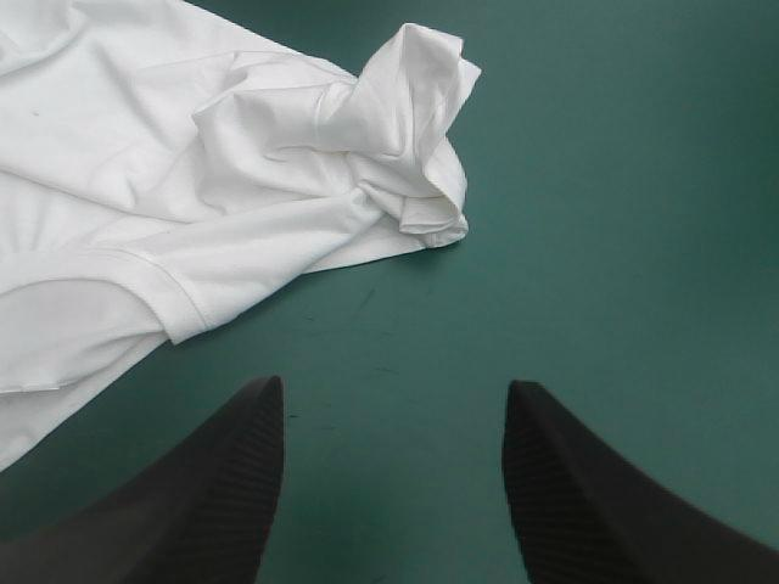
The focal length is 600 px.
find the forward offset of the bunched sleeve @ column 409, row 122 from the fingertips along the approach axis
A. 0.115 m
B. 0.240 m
B.
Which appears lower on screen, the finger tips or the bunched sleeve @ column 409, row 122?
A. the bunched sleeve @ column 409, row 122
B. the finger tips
B.
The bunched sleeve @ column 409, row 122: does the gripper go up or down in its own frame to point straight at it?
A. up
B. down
A.
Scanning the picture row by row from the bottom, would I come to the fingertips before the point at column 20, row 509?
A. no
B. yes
A.
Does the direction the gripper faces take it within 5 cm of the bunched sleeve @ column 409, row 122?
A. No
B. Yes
B.
